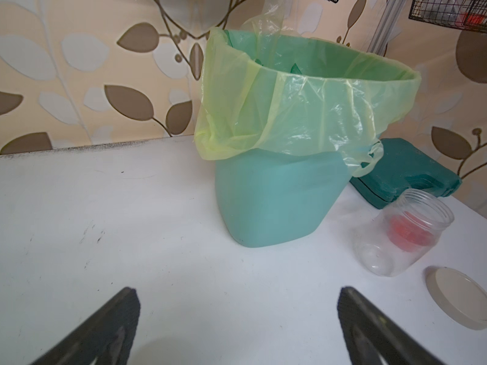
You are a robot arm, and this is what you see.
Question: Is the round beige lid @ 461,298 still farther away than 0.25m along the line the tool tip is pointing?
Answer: Nope.

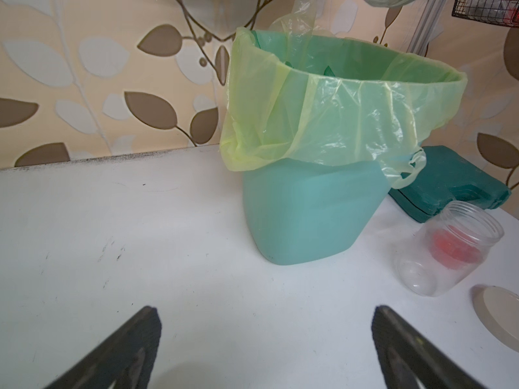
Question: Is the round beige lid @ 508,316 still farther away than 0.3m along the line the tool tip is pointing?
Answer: Nope.

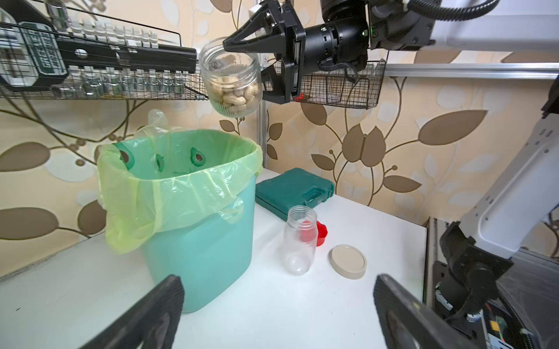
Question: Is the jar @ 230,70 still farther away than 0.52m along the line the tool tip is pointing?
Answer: Nope.

